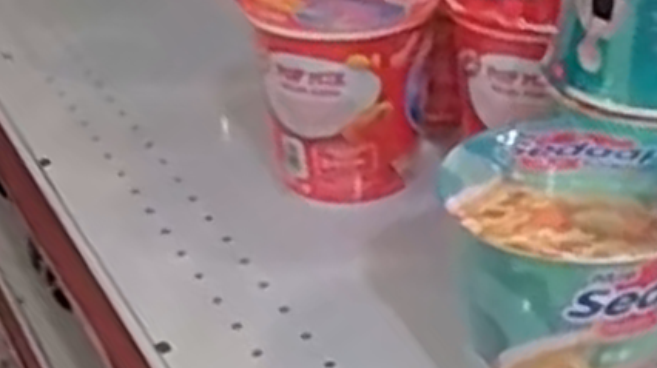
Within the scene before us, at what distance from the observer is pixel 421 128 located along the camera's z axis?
0.66 metres

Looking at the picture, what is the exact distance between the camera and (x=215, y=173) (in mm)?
692

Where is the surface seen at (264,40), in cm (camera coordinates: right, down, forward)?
(-3.2, -7.2, 62.0)

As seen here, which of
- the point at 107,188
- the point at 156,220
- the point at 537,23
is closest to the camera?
the point at 537,23

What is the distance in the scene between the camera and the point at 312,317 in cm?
59.1

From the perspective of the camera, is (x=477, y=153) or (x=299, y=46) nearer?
(x=477, y=153)

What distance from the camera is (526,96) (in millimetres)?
614

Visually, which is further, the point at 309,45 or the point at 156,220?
the point at 156,220

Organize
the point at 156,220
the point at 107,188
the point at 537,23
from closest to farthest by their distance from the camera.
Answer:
the point at 537,23 → the point at 156,220 → the point at 107,188

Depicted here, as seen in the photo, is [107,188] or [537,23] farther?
[107,188]

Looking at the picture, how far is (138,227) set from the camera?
69.4 centimetres

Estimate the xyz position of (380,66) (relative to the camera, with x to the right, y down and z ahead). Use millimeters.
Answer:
(26, -59, 618)

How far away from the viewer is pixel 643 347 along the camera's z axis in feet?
1.48

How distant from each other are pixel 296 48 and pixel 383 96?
5.2 centimetres

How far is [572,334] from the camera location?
443 mm

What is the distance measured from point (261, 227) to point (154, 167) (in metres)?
0.10

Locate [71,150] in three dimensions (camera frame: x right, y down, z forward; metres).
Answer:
(-0.156, -0.021, 0.764)

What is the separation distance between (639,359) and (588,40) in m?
0.14

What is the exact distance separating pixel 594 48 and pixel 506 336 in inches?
5.25

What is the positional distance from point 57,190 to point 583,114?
1.163 feet

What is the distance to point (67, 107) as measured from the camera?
0.78 metres

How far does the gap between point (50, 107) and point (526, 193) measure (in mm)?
406

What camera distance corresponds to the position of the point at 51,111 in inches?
30.52
